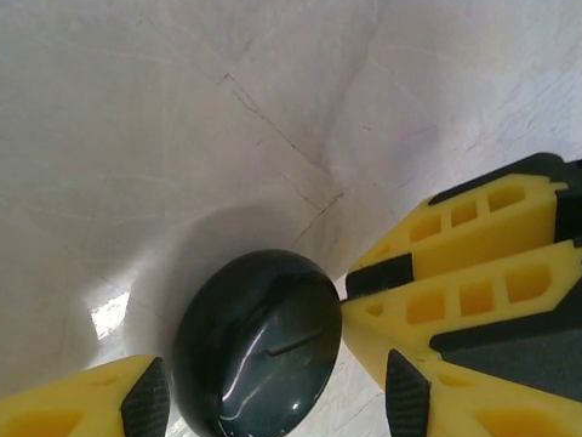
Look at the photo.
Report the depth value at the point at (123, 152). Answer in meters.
0.093 m.
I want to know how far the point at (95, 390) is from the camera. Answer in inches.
3.0 in.
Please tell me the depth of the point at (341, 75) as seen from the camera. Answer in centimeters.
13.8 cm.
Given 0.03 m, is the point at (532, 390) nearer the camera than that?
No.
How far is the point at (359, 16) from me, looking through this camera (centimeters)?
13.9 cm.
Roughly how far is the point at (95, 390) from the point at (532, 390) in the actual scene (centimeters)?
6.8 cm.
